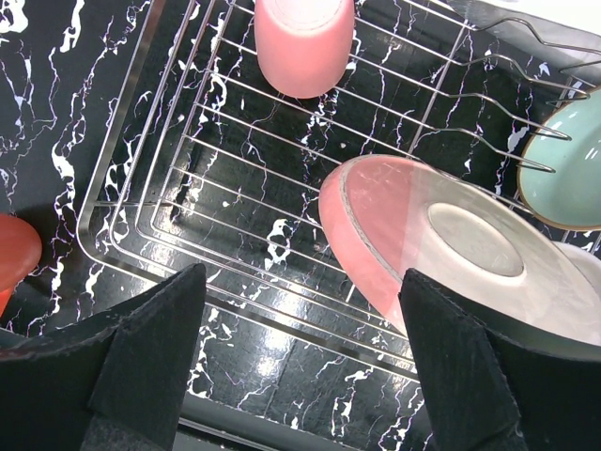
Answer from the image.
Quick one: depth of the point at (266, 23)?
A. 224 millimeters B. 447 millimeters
A. 224 millimeters
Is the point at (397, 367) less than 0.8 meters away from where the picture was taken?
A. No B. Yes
B. Yes
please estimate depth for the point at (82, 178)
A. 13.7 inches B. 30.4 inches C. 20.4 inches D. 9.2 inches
A. 13.7 inches
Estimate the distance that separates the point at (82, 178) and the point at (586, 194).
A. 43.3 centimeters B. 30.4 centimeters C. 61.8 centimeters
A. 43.3 centimeters
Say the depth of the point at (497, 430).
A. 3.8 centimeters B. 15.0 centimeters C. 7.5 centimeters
C. 7.5 centimeters
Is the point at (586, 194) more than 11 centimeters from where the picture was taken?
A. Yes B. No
A. Yes
